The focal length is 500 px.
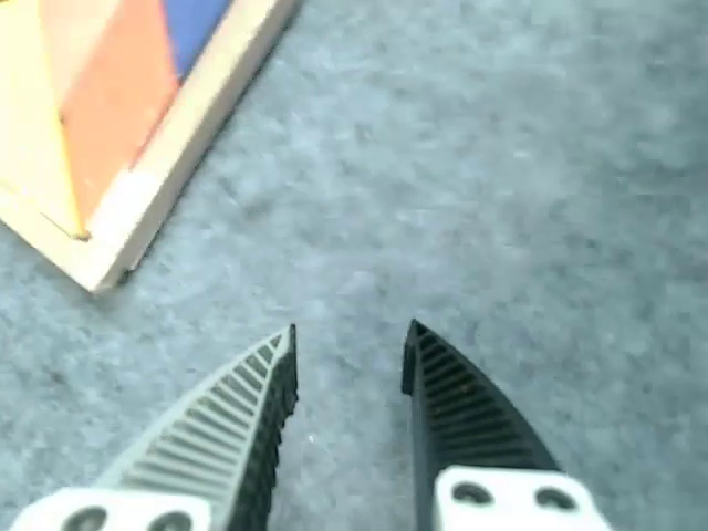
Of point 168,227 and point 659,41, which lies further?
point 168,227

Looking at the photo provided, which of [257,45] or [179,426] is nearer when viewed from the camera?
[179,426]

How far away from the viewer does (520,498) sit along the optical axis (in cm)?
7.2

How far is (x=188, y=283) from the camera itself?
0.474ft

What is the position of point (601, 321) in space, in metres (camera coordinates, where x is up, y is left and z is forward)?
(-0.014, -0.063, 0.128)

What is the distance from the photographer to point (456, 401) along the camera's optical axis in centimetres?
9.8

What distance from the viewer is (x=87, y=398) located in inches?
6.01

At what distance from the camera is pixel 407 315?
0.445 feet

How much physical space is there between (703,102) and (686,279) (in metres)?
0.043

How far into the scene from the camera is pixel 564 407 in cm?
13.1

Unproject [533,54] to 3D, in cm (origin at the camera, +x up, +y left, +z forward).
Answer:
(5.3, -4.5, 12.5)

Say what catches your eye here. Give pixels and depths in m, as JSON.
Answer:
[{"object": "wooden-edged board", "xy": [134, 134], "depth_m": 0.133}]

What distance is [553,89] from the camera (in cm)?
12.5

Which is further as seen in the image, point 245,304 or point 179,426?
point 245,304

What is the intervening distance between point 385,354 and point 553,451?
51 millimetres

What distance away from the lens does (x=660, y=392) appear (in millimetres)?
126

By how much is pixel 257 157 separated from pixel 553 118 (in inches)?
3.06

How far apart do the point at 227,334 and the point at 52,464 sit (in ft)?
0.238
